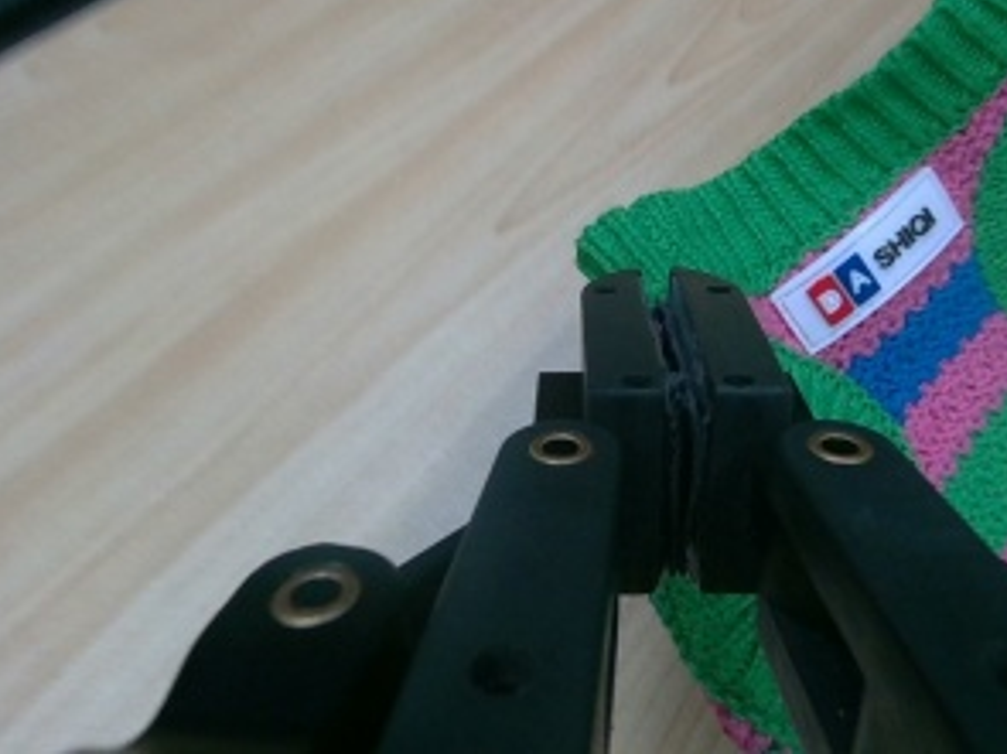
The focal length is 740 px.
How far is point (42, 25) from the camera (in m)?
0.248
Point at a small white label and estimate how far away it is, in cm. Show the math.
Pixel: (834, 295)
Opposite edges: (848, 234), (896, 291)
Apparent size = √((896 − 848)² + (291 − 234)²) = 75 px
Physical size ≈ 1.4 cm
Depth = focal length × physical size / apparent size = 740 × 1.4 / 75 = 13.8 cm
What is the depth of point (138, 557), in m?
0.153
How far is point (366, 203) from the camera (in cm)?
20.3
